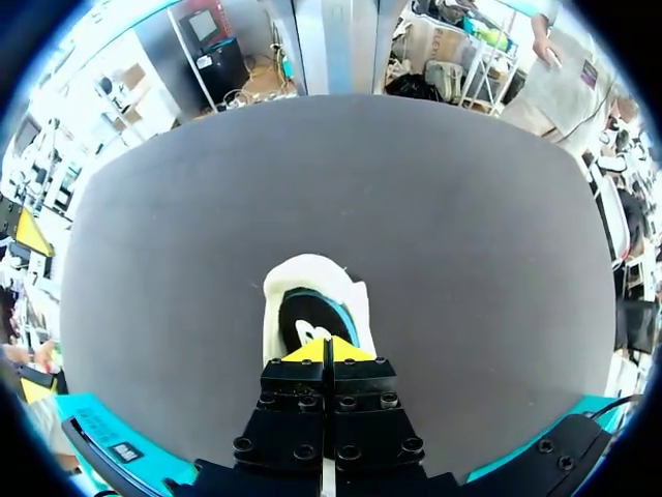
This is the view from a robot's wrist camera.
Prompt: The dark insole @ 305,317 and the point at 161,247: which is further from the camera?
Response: point at 161,247

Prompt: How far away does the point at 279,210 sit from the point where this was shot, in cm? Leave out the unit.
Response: 26.4

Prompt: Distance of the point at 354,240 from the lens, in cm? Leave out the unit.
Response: 24.7

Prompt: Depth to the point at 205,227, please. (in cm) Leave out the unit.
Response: 26.6

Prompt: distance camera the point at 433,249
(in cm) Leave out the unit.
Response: 23.8

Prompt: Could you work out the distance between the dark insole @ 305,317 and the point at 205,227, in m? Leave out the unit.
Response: 0.215

